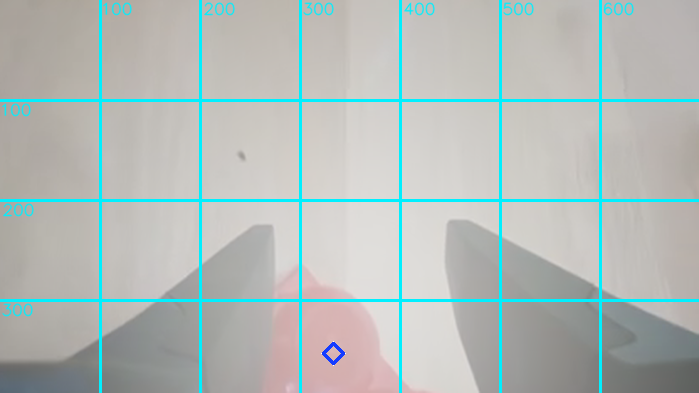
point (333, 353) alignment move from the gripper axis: left: 0.2 in, down: 1.1 in
